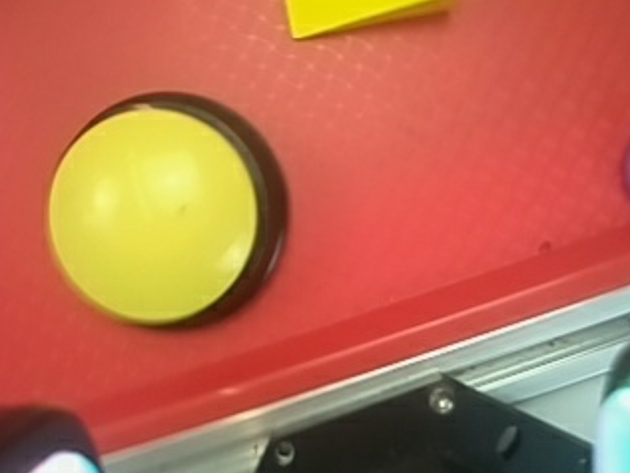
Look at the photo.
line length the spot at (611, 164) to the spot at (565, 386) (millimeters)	87
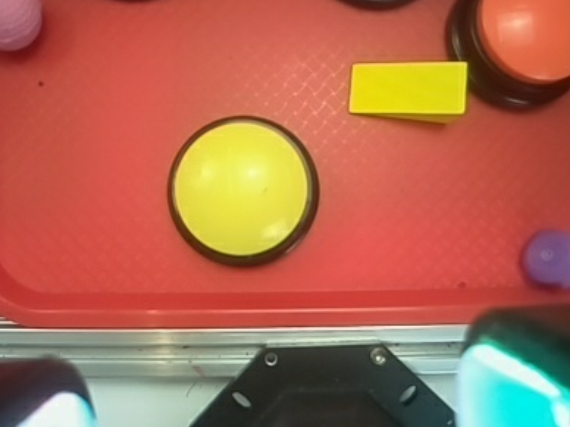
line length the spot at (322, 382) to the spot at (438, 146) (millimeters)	156
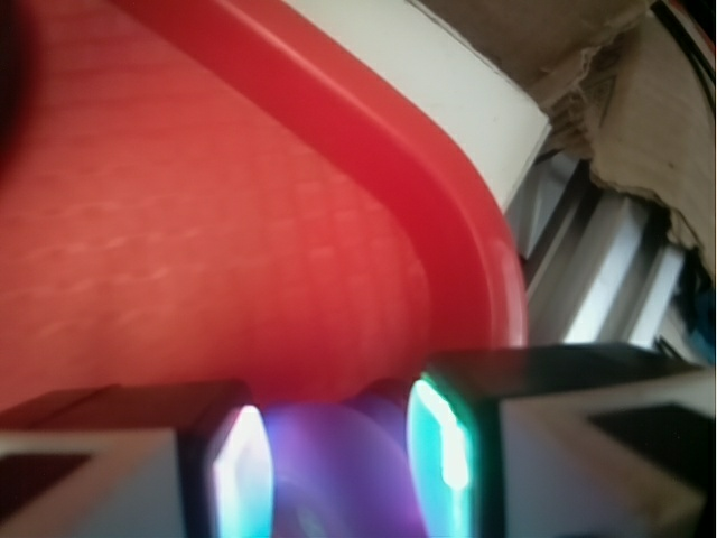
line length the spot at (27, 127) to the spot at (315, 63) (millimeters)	65
